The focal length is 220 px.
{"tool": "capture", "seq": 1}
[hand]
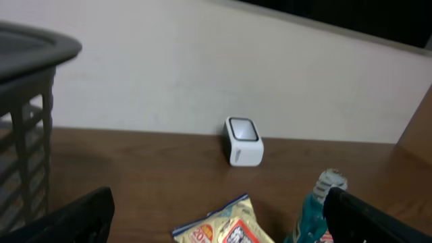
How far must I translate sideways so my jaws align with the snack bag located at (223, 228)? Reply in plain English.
About 8 millimetres to the right.
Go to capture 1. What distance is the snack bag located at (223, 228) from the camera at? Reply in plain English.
Close to 300 millimetres.
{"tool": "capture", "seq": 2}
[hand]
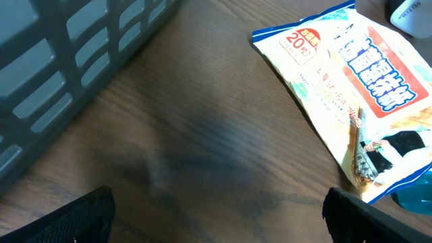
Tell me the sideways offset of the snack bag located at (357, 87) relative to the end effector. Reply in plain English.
Best guess: 148 millimetres to the right.
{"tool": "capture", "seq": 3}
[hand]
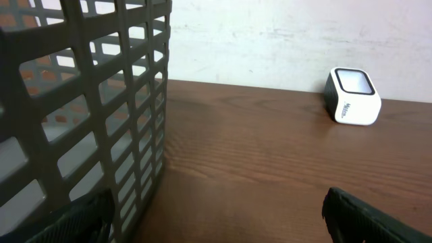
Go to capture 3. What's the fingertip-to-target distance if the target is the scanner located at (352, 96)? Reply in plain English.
Distance is 446 millimetres.
